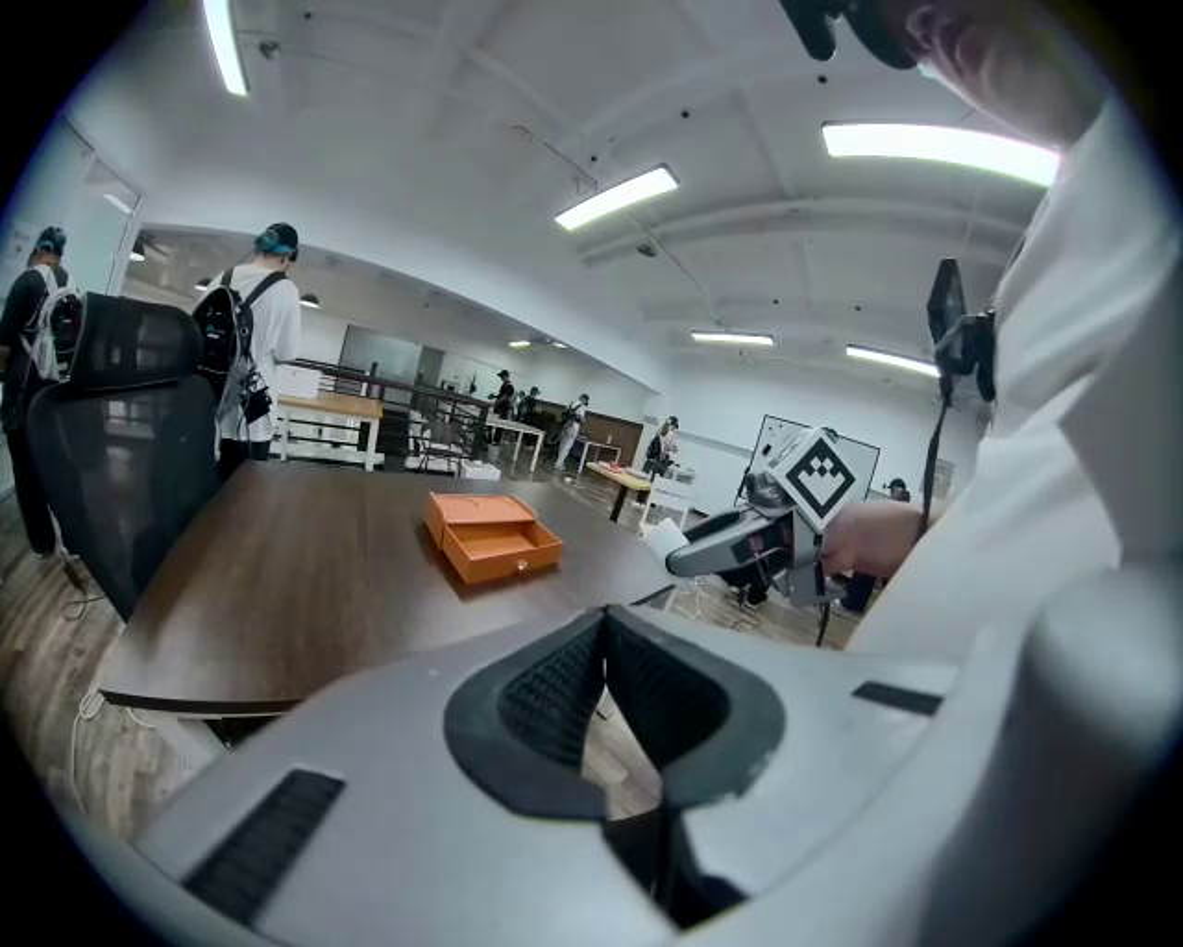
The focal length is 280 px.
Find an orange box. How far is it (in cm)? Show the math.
Pixel: (490, 537)
Edge pixels: (433, 540), (561, 540)
Apparent size = 561 - 433 = 128 px
Real size ≈ 29.8 cm
Distance = focal length * real size / apparent size = 280 * 29.8 / 128 = 65.2 cm
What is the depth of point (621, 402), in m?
5.703
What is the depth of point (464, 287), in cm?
280.6
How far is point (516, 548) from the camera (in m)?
0.669
